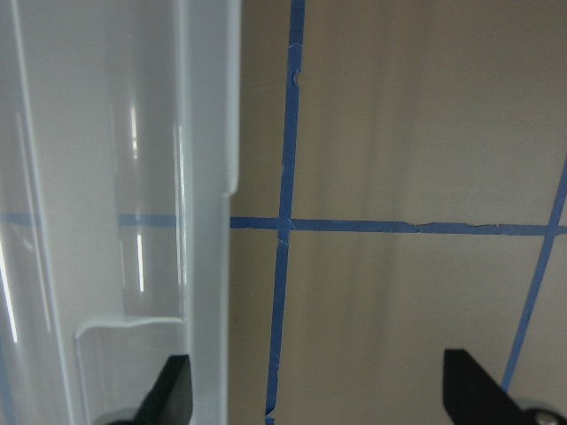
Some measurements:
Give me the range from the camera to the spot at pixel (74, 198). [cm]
31.4
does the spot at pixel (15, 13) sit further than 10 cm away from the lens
Yes.
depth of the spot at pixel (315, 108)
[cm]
30.9
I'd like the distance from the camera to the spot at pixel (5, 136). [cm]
29.3
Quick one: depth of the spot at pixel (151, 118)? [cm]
29.9
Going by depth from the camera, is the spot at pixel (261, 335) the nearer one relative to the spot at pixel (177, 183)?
No.
